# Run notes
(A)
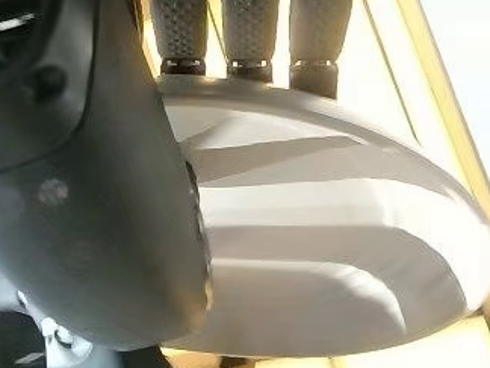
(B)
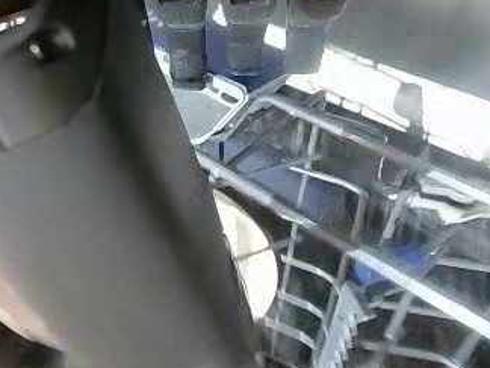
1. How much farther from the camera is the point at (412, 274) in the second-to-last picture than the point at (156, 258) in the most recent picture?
10.8 cm
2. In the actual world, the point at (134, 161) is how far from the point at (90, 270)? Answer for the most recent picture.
1.9 cm
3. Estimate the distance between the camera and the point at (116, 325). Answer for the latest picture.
8.0 cm
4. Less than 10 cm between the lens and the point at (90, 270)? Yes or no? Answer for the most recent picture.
yes
